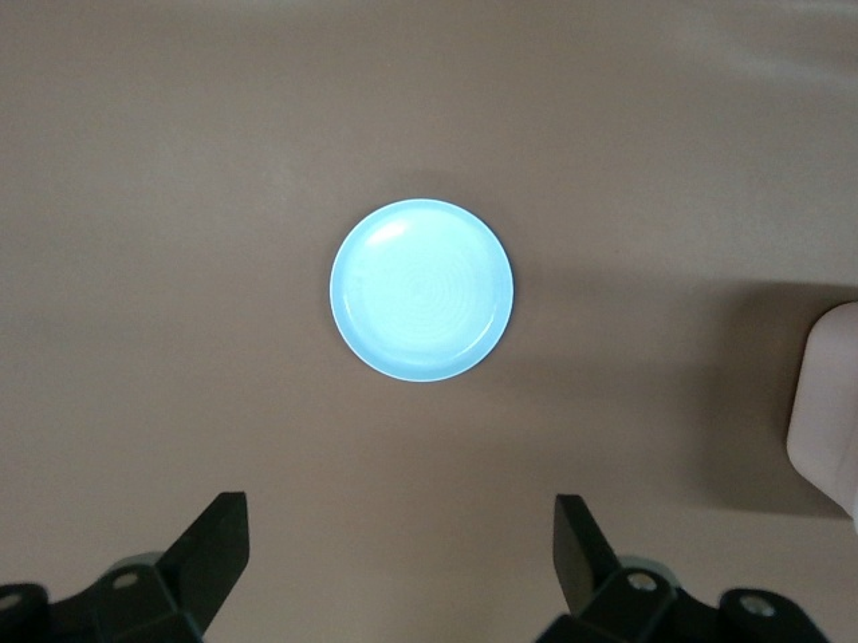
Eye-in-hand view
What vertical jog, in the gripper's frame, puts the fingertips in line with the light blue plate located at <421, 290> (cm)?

Shift 6.8 centimetres up.

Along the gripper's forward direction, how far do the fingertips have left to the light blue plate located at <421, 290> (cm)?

38.2 centimetres in the pointing direction.

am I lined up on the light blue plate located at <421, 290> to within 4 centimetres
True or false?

False.

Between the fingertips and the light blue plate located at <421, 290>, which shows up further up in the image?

In the image, the light blue plate located at <421, 290> appears further up.

